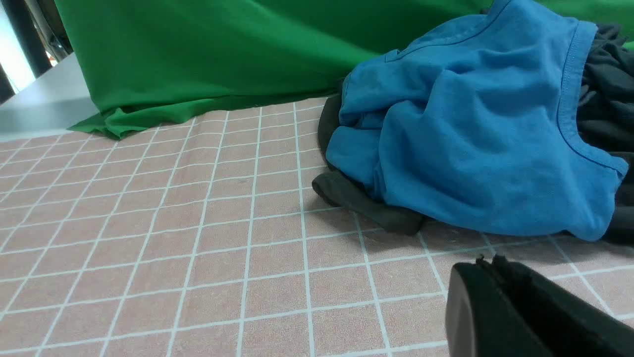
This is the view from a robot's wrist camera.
Is the spot at pixel (416, 170) or the spot at pixel (69, 29) the nearer one?
Answer:
spot at pixel (416, 170)
From the camera's point of view, which is nearer: the spot at pixel (141, 232) or the spot at pixel (523, 147)?
Answer:
spot at pixel (523, 147)
What's the z-distance of the spot at pixel (12, 286) from the camera? In cm, please. Digits only.
Answer:
38.3
